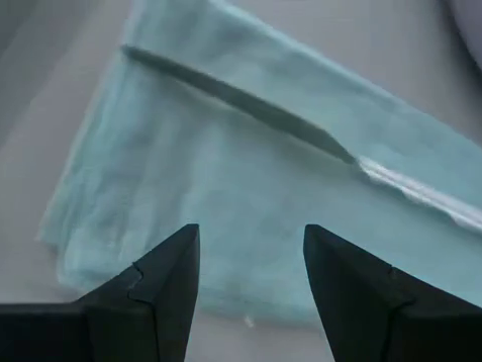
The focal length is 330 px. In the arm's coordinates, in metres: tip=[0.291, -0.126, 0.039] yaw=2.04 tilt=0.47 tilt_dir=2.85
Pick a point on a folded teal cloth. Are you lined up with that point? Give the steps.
Folded teal cloth: at (234, 182)
Spot straight below the gripper: (227, 229)
Offset right in the image ≈ 0.004 m
Offset up in the image ≈ 0.019 m
Image right, in the arm's axes = (cos(yaw), sin(yaw)) = (cos(2.04), sin(2.04)) = (-0.452, 0.892)
Image up, in the arm's axes = (-sin(yaw), cos(yaw)) = (-0.892, -0.452)
Move = offset right × image right + offset up × image up = 0.004 × (-0.452, 0.892) + 0.019 × (-0.892, -0.452) = (-0.019, -0.005) m
Goal = tip + move = (0.291, -0.126) + (-0.019, -0.005) = (0.272, -0.131) m
Distance to move = √((-0.019)² + (-0.005)²) = 0.01965 m
Lined up (within 0.02 m)? 0.01965 < 0.02, so yes
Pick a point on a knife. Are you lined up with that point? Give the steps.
Knife: at (305, 125)
Spot straight below the gripper: (227, 229)
Offset right in the image ≈ 0.037 m
Offset up in the image ≈ 0.045 m
Image right, in the arm's axes = (cos(yaw), sin(yaw)) = (cos(2.04), sin(2.04)) = (-0.452, 0.892)
Image up, in the arm's axes = (-sin(yaw), cos(yaw)) = (-0.892, -0.452)
Move = offset right × image right + offset up × image up = 0.037 × (-0.452, 0.892) + 0.045 × (-0.892, -0.452) = (-0.057, 0.013) m
Goal = tip + move = (0.291, -0.126) + (-0.057, 0.013) = (0.234, -0.113) m
Distance to move = √((-0.057)² + 0.013²) = 0.058 m
Lined up (within 0.02 m)? 0.058 ≥ 0.02, so no
